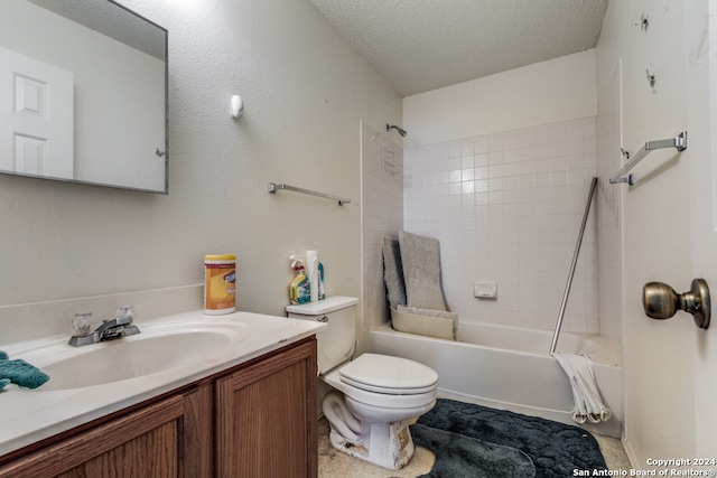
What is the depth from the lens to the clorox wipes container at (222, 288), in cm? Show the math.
Edge pixels: (220, 254), (219, 314)
Physical span across the view ≈ 20.4 cm
Span in pixels = √((220 - 219)² + (314 - 254)²) = 60 px
Focal length ≈ 320 px
Distance = focal length · physical span / span in pixels = 320 · 20.4 / 60 = 108.8 cm
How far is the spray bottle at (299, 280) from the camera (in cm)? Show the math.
Edge pixels: (297, 256), (297, 304)
Physical span across the view ≈ 24.1 cm
Span in pixels = 304 - 256 = 48 px
Distance = focal length · physical span / span in pixels = 320 · 24.1 / 48 = 160.7 cm
